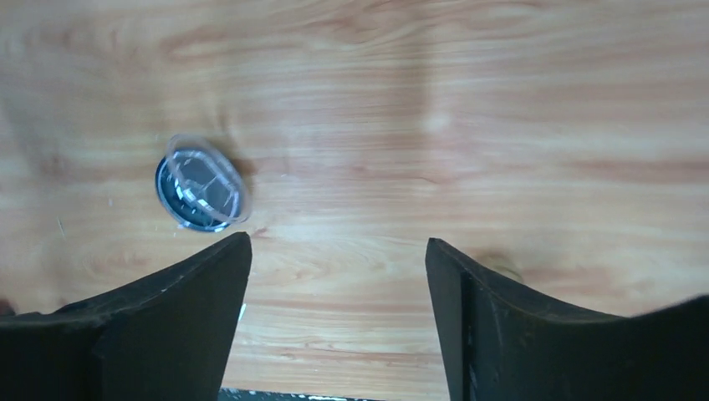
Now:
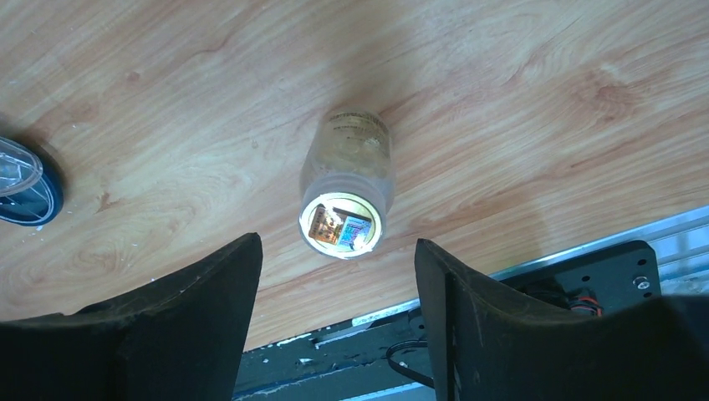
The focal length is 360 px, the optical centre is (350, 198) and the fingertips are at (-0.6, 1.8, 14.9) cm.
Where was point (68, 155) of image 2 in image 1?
[260, 190]
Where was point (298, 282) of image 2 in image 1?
[369, 357]
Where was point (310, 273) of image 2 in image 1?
[384, 354]
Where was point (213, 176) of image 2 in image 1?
[364, 256]
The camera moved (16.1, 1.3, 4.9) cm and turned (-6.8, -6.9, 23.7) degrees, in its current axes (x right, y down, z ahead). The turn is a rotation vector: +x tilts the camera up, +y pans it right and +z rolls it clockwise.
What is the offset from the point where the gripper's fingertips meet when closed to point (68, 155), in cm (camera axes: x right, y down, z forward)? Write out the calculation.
In image 1: (260, 190)
Lens distortion: small
Without the rotation = (260, 190) rotated by (6.8, 6.9, -23.7) degrees = (299, 176)
Shift in x = 299 - 68 = 231 px
Pixels from centre = 299 - 350 = -51 px
Depth = (focal length * move right - pixels from centre * move ahead) / shift = (360 * 16.1 - (-51) * 4.9) / 231 = (5796 - (-249.9)) / 231 = 6045.9 / 231 = 26.2 cm
Right of the camera ~ -20.8 cm
Down from the camera ~ -3.2 cm
From the fingertips = (right, down, depth) - fingertips = (-20.8, -3.2, 26.2) - (-0.6, 1.8, 14.9) = (-20.2, -5.0, 11.3) cm
Would closing now pinch that exact spot? no
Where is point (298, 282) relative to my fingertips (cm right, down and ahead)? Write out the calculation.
In image 1: (369, 357)
Lens distortion: small
Without the rotation = (369, 357) rotated by (6.8, 6.9, -23.7) degrees = (463, 283)
Shift in x = 463 - 298 = 165 px
Pixels from centre = 463 - 350 = 113 px
Depth = (focal length * move right - pixels from centre * move ahead) / shift = (360 * 16.1 - 113 * 4.9) / 165 = (5796 - 553.7) / 165 = 5242.3 / 165 = 31.8 cm
Right of the camera = (x - centre x) * depth / focal length = (298 - 350) * 31.8 / 360 = -4.6 cm
Down from the camera = (y - centre y) * depth / focal length = (282 - 198) * 31.8 / 360 = 7.4 cm
From the fingertips = (right, down, depth) - fingertips = (-4.6, 7.4, 31.8) - (-0.6, 1.8, 14.9) = (-4.0, 5.6, 16.9) cm
Would closing now pinch that exact spot? no
